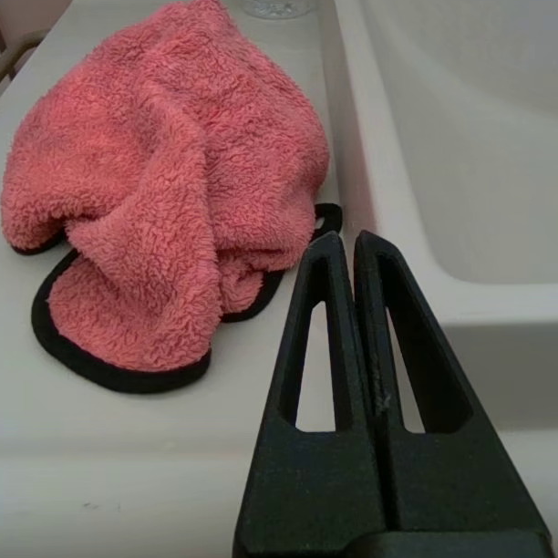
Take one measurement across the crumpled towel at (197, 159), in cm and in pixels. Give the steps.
Real size: about 14.0 cm
Edge pixels: (50, 293), (289, 77)
Size in pixels = sqrt((289 - 50)^2 + (293 - 77)^2) = 322 px
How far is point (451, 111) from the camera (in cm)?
45.3
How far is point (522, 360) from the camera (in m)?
0.176
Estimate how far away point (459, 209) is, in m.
0.377
